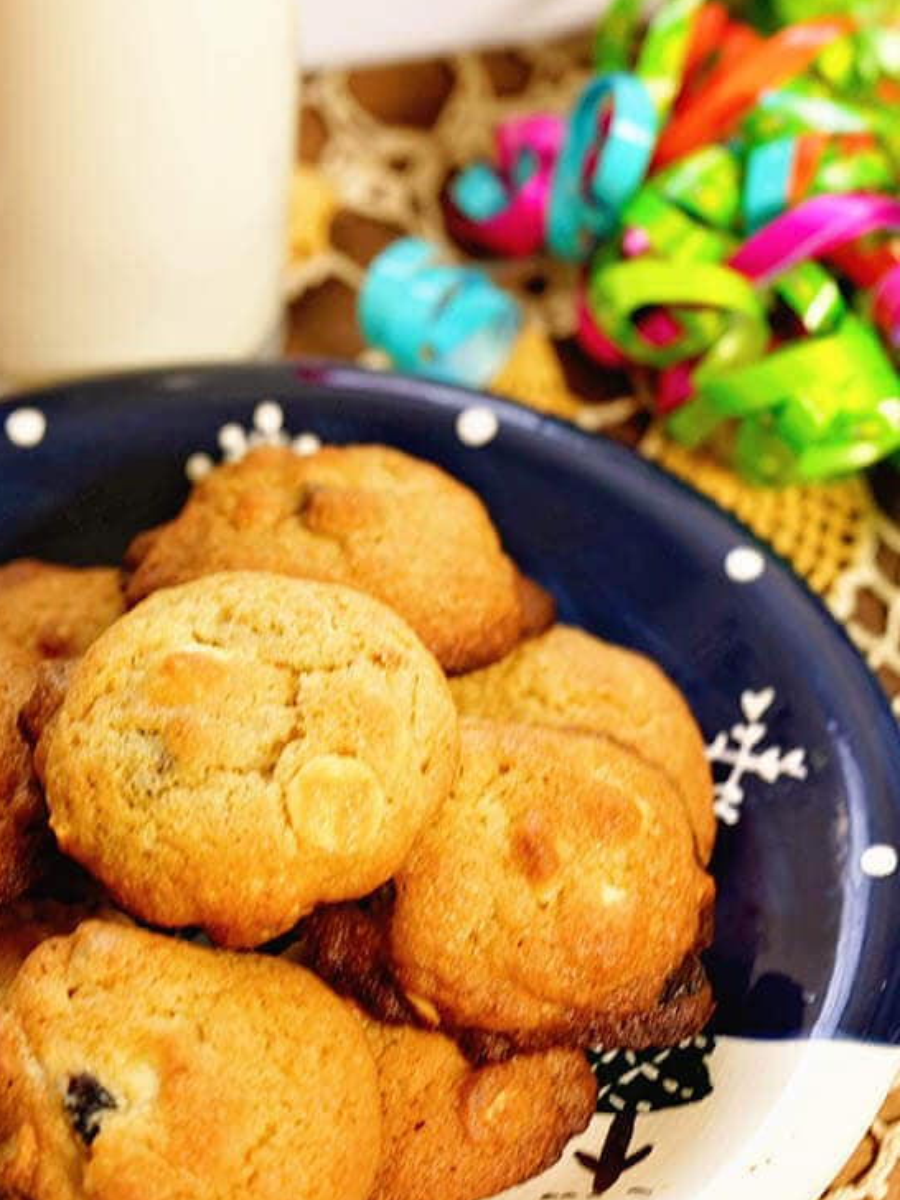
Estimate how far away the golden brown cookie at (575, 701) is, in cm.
56.5
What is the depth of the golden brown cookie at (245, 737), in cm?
51.3
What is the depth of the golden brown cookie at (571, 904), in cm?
52.4
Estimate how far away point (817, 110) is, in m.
0.673
